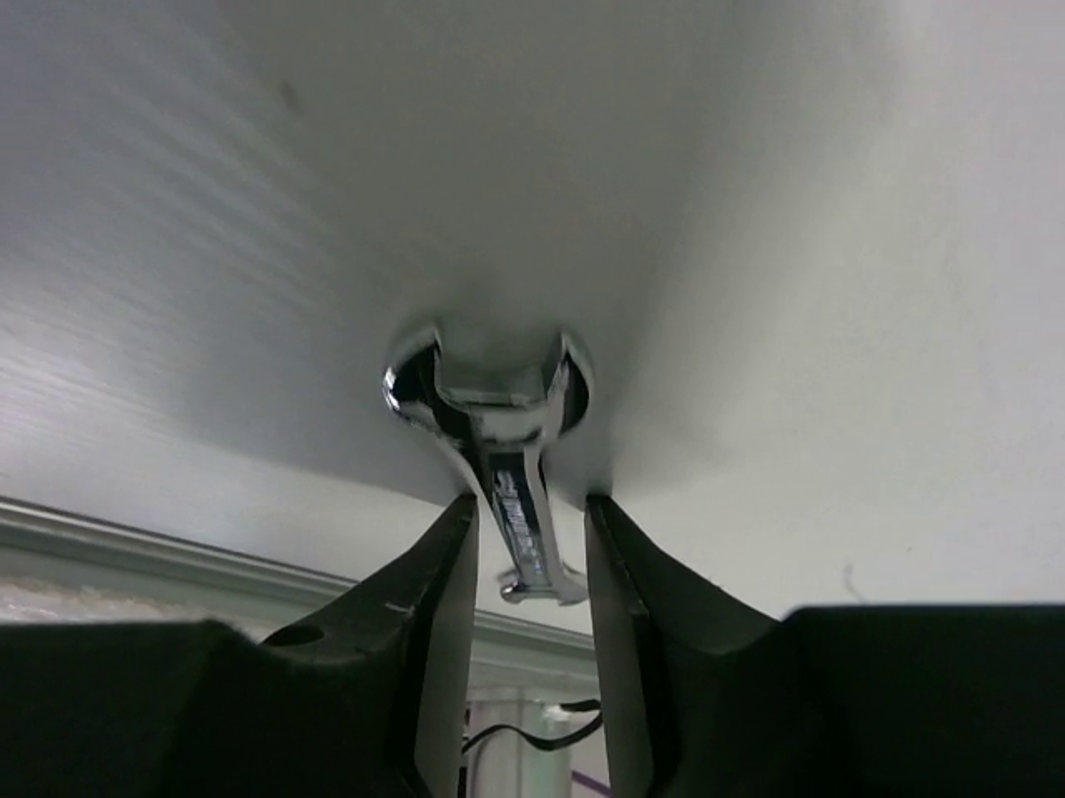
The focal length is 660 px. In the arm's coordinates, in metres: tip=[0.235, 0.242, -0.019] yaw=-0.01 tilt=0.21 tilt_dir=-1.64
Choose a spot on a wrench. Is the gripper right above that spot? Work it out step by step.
Wrench: pixel (520, 509)
Spot straight below the gripper: (531, 506)
Error right in the picture ~ -0.002 m
Error up in the picture ~ 0.018 m
Picture right, in the arm's axes = (cos(yaw), sin(yaw)) = (cos(-0.01), sin(-0.01)) = (1.000, -0.010)
Picture up, in the arm's axes = (-sin(yaw), cos(yaw)) = (0.010, 1.000)
Move = error right * picture right + error up * picture up = -0.002 * (1.000, -0.010) + 0.018 * (0.010, 1.000) = (-0.002, 0.018) m
New position = tip + move = (0.235, 0.242) + (-0.002, 0.018) = (0.233, 0.260) m
Length of the move = sqrt((-0.002)**2 + 0.018**2) = 0.018 m
Lined up (within 0.02 m)? 0.018 < 0.02, so yes
